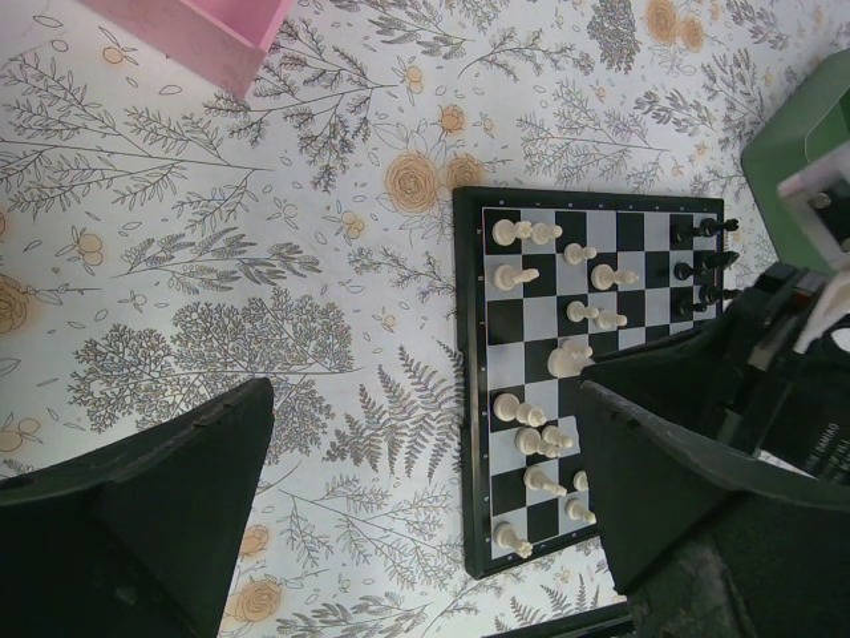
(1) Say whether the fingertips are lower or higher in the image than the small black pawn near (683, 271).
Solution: The fingertips are lower in the image.
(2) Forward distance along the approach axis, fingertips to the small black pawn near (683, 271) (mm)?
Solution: Only counting the approach direction, the small black pawn near (683, 271) is forward of the fingertip plane by 246 mm.
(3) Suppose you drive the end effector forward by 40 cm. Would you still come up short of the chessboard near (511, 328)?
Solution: No
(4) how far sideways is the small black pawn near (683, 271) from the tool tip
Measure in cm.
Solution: Seen from the wrist camera, the small black pawn near (683, 271) is offset from the fingertips by 22.5 cm to the right.
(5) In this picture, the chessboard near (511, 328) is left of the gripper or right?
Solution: In this image, the chessboard near (511, 328) sits on the gripper's right.
